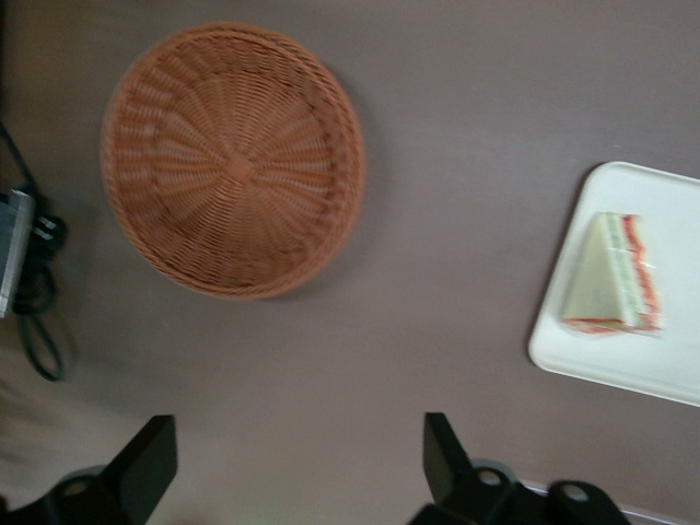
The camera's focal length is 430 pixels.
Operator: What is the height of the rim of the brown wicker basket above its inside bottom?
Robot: around 4.7 centimetres
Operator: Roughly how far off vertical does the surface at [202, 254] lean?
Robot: around 51 deg
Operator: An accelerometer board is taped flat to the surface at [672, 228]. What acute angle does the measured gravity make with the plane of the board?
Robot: around 90 deg
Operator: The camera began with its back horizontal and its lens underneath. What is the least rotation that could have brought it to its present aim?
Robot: around 12 deg
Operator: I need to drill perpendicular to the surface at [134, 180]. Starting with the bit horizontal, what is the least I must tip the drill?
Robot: around 37 deg
